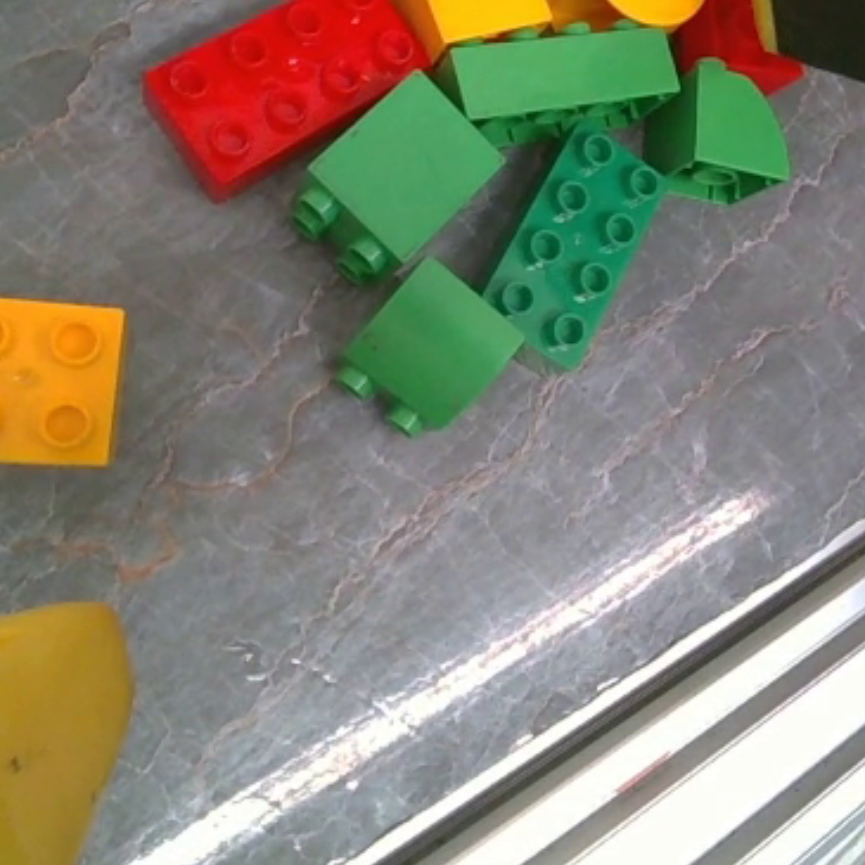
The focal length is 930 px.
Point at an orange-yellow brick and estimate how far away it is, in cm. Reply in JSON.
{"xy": [29, 370], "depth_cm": 17.9}
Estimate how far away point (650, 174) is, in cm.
25.9
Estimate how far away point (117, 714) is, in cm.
9.5
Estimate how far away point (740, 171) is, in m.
0.26
